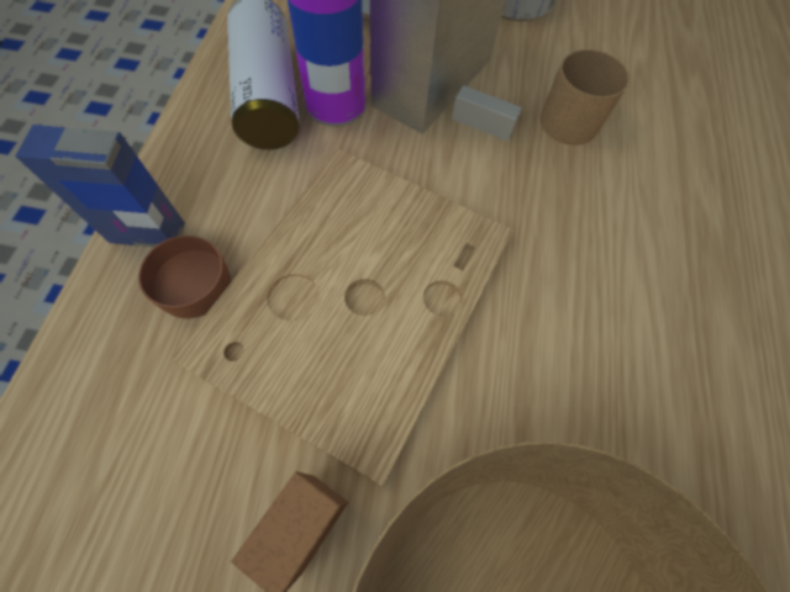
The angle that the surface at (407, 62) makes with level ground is 90°.
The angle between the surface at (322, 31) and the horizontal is 90°.
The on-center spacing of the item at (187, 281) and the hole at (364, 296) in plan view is 0.128 meters.
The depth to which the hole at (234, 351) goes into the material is 0.008 meters.
